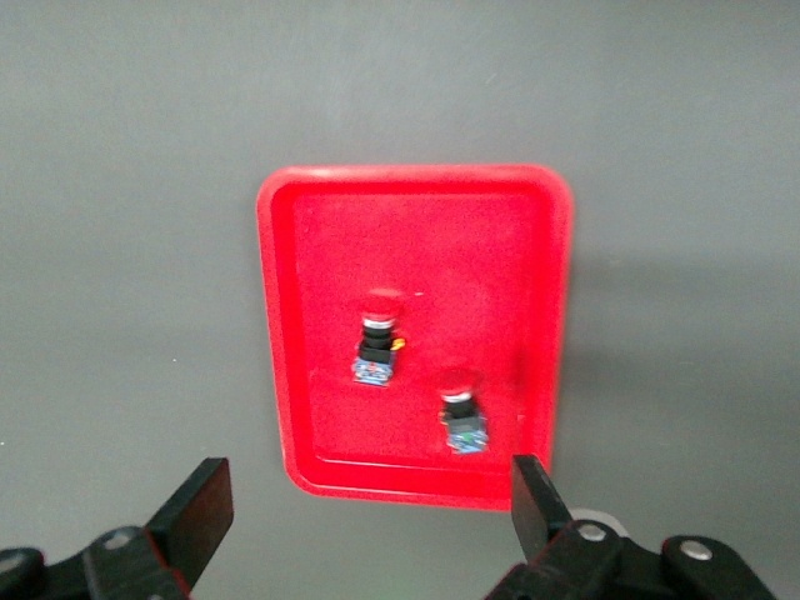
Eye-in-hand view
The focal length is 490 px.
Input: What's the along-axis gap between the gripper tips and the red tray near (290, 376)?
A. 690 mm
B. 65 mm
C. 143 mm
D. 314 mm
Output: D
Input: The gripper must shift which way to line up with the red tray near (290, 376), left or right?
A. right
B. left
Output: B
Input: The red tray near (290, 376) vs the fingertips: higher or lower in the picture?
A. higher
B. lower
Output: A
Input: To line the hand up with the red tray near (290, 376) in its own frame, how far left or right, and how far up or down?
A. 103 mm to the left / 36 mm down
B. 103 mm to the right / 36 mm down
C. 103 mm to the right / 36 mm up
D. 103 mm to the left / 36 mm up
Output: A
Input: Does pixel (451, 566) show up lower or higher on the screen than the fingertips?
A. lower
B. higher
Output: A
